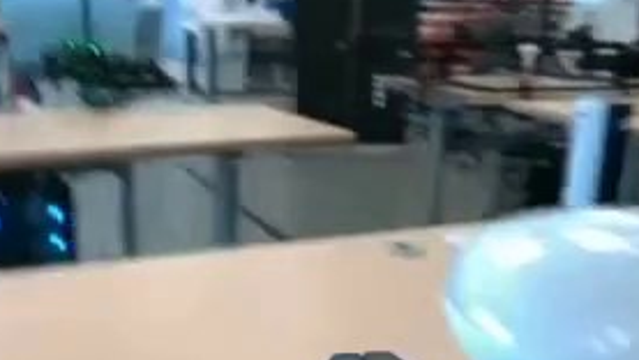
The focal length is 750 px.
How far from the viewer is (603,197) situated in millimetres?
2248

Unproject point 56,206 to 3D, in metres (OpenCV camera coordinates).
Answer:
(-0.961, 0.099, 2.711)

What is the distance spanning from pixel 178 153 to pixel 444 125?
1657 millimetres

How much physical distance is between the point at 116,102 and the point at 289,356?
2287mm

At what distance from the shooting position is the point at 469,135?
11.733 feet

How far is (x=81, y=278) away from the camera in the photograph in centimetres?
106.6

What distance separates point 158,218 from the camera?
310.1cm

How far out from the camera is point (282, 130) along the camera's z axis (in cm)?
248.1

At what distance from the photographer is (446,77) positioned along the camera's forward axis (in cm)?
366.4

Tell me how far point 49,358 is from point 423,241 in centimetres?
69.8

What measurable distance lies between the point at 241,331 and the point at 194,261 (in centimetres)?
27.7

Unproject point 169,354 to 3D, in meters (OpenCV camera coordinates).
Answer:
(-0.172, 0.199, 0.837)

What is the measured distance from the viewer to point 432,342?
2.939ft

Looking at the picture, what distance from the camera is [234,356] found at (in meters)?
0.837

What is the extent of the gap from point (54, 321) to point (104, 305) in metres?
0.076

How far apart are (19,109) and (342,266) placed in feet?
6.773

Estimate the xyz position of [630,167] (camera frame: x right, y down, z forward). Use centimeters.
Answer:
(93.3, -3.4, 227.6)

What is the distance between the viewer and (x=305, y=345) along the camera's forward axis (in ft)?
2.867
